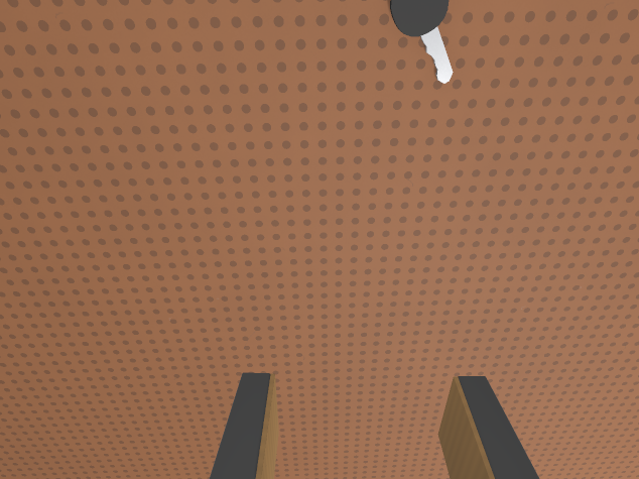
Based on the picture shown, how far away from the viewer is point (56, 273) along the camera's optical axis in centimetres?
25.0

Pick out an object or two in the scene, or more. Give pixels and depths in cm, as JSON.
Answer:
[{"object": "key", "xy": [424, 26], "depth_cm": 17.9}]

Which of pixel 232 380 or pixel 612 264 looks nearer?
pixel 612 264

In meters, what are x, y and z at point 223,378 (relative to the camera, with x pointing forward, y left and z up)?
(0.309, 0.076, -0.109)

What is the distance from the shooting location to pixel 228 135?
20.6 centimetres

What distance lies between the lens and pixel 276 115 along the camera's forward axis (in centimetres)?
20.1

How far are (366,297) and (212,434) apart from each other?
200 mm

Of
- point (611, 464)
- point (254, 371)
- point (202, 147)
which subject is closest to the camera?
point (202, 147)

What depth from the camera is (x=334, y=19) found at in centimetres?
17.9

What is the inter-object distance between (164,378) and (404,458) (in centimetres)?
23.9

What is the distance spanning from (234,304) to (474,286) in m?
0.163

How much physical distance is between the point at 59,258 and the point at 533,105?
0.939ft

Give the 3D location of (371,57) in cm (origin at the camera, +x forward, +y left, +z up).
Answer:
(18.8, -2.5, 8.7)

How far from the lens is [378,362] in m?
0.305

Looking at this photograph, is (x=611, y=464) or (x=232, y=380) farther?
(x=611, y=464)

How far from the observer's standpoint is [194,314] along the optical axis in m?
0.272

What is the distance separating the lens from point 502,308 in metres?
0.278

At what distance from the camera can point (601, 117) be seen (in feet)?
0.678
